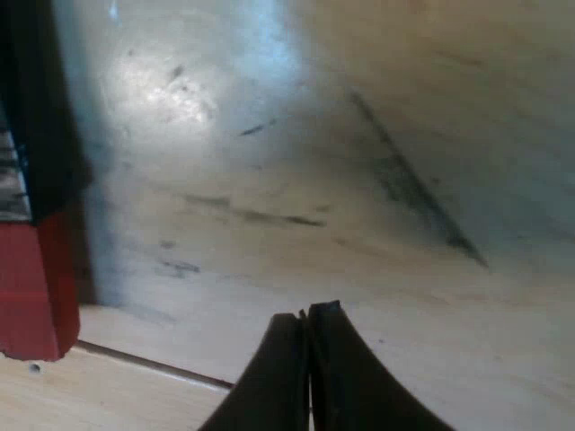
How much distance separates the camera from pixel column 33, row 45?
152 millimeters
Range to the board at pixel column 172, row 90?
159 millimeters
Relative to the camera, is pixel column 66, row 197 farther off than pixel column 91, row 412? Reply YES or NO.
NO
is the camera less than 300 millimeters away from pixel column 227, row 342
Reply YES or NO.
YES
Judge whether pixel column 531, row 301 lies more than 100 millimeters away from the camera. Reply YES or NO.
YES
